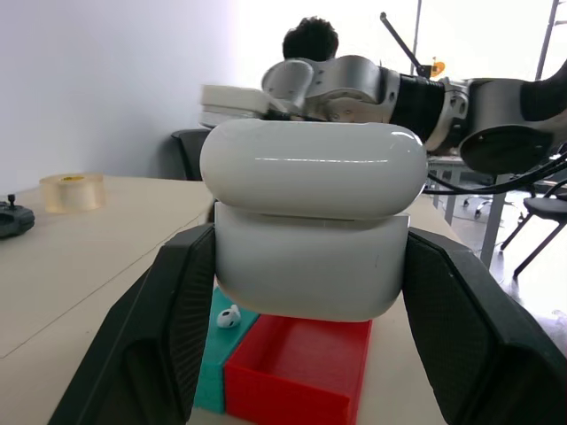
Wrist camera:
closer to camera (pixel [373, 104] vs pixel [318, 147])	pixel [318, 147]
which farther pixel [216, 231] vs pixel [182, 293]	pixel [216, 231]
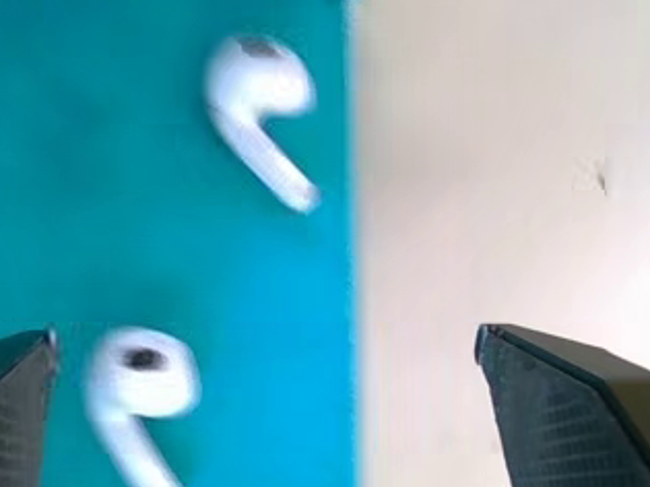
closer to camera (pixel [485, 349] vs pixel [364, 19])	pixel [485, 349]
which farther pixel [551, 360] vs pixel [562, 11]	pixel [562, 11]
